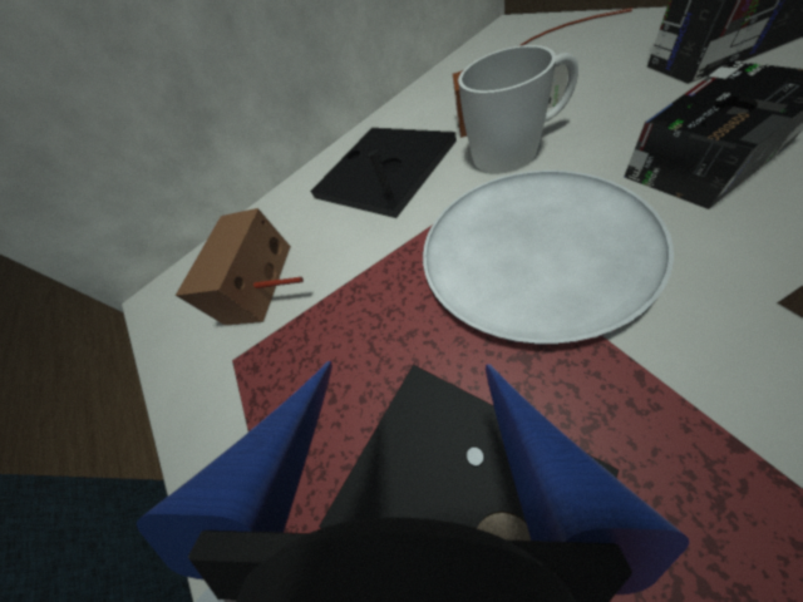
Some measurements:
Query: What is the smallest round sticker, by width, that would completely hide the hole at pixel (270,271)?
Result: 0.9 inches
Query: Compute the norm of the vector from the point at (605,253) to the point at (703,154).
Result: 4.1 inches
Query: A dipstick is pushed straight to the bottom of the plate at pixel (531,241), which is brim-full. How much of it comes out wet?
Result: 0.5 inches
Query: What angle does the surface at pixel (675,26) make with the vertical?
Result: 0 deg
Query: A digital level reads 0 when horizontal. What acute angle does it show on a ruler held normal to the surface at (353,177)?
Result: 90 deg
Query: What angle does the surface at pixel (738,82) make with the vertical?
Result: 90 deg
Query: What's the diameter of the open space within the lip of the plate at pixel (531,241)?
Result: 7.9 inches
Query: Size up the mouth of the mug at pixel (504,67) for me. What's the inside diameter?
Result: 3.5 inches
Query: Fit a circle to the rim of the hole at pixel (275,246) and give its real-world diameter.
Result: 0.9 inches
